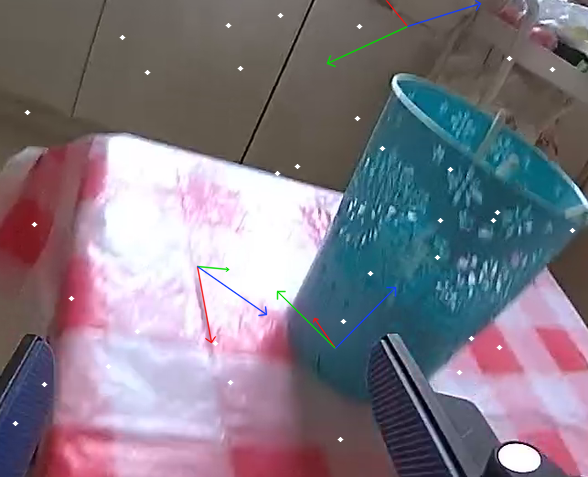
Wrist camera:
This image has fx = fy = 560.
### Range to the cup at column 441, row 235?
Maybe 26.0 cm.

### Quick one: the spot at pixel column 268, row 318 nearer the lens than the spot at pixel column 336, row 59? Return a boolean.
True

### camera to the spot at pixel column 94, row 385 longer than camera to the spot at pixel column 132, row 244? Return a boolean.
False

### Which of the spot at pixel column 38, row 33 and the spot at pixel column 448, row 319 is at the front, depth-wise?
Looks like the spot at pixel column 448, row 319.

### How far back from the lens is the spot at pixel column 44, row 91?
Around 108.7 cm.

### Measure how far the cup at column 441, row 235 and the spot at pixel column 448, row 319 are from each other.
My estimate is 5.1 cm.

